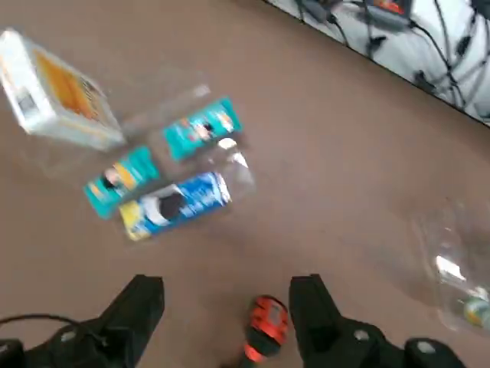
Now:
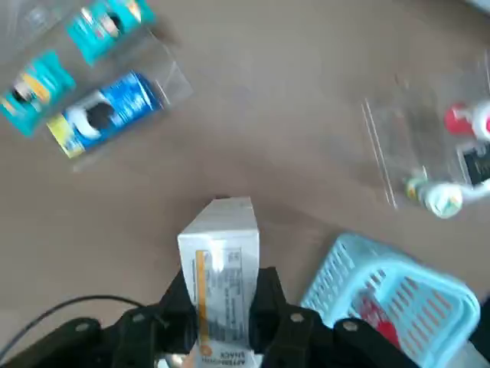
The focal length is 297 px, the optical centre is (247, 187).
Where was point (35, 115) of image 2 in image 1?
[117, 199]
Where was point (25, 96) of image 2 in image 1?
[113, 182]
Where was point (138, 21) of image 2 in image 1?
[228, 130]
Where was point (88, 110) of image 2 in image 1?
[161, 199]
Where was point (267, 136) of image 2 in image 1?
[321, 239]
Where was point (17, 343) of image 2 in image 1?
out of view
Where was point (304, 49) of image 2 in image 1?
[361, 164]
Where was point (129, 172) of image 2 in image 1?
[180, 260]
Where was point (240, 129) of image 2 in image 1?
[294, 230]
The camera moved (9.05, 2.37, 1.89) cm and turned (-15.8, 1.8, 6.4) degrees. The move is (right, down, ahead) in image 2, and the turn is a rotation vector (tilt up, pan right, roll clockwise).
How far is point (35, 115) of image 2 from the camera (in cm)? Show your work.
Same point in image 1: (117, 199)
Lens distortion: small
Corrected for the turn = (117, 199) rotated by (15.8, -1.8, -6.4) degrees = (100, 131)
Parallax in x = 100 - 35 = 65 px
Pixels from centre = 100 - 247 = -147 px
Depth = (focal length * move right - pixels from centre * move ahead) / parallax = (297 * 9.05 - (-147) * 1.89) / 65 = (2687.85 - (-277.83)) / 65 = 2965.68 / 65 = 45.6 cm
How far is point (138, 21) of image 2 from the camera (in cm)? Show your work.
Same point in image 1: (228, 130)
Lens distortion: small
Corrected for the turn = (228, 130) rotated by (15.8, -1.8, -6.4) degrees = (204, 41)
Parallax in x = 204 - 138 = 66 px
Pixels from centre = 204 - 247 = -43 px
Depth = (focal length * move right - pixels from centre * move ahead) / parallax = (297 * 9.05 - (-43) * 1.89) / 66 = (2687.85 - (-81.27)) / 66 = 2769.12 / 66 = 42.0 cm
